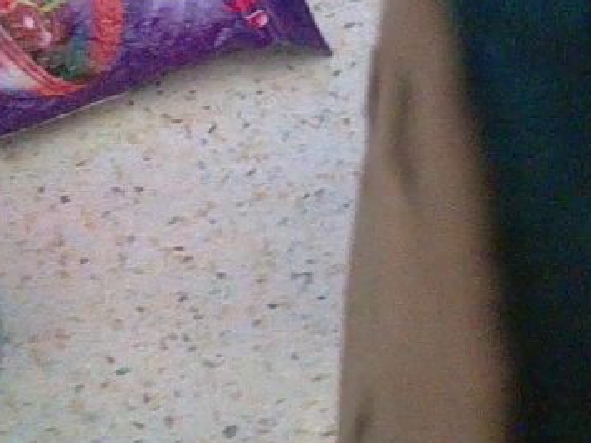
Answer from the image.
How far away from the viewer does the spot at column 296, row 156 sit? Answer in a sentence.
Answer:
The spot at column 296, row 156 sits about 0.189 m away.
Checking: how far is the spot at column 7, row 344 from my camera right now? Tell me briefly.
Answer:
Maybe 0.172 m.
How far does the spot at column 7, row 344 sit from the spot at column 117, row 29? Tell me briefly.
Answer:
0.087 m or so.
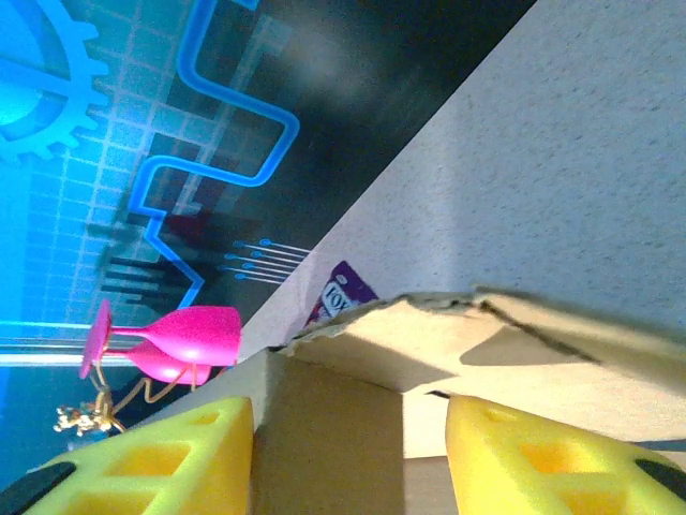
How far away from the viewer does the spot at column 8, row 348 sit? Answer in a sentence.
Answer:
The spot at column 8, row 348 sits about 0.766 m away.
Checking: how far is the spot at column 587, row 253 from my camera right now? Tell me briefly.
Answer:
Maybe 0.346 m.
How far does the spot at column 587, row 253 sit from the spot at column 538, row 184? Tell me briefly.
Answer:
0.083 m or so.
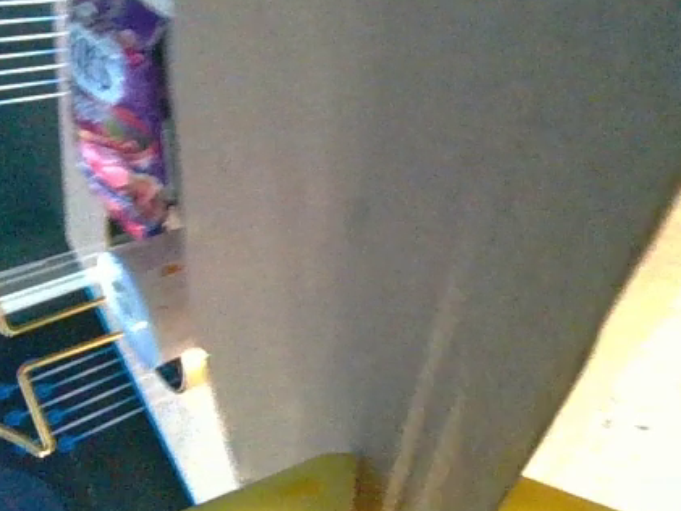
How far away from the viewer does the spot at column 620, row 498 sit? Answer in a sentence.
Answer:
The spot at column 620, row 498 sits about 0.192 m away.
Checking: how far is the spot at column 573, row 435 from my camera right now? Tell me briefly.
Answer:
Maybe 0.200 m.
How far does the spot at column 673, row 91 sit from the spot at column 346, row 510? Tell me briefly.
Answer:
0.075 m or so.
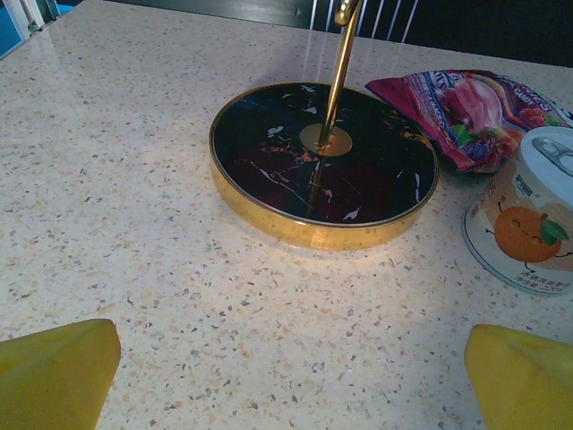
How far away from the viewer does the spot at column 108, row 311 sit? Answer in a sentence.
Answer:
The spot at column 108, row 311 sits about 0.164 m away.
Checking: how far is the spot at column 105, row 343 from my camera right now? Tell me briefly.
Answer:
Maybe 0.089 m.
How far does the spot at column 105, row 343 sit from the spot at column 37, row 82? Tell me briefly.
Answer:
0.284 m or so.
